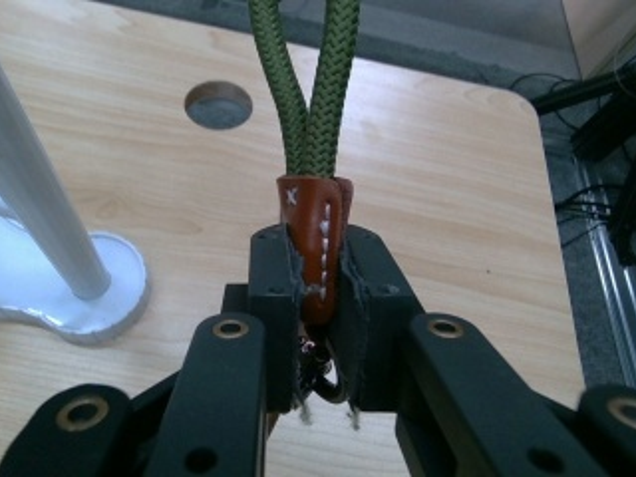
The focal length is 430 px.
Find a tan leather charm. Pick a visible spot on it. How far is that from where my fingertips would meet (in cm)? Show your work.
Where the fingertips would meet: at (311, 263), depth ≈ 11.2 cm
Tan leather charm: at (315, 197), depth ≈ 9.0 cm
Forward = object depth - fingertip depth = 9.0 - 11.2 = -2.2 cm
Right of the fingertips ≈ -0.1 cm
Down from the fingertips ≈ -1.5 cm
Straight-line distance = √(forward² + right² + down²) = √((-2.2)² + (-0.1)² + (-1.5)²) = 2.7 cm
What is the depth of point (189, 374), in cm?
6.1
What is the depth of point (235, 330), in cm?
7.4
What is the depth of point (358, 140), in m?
0.312
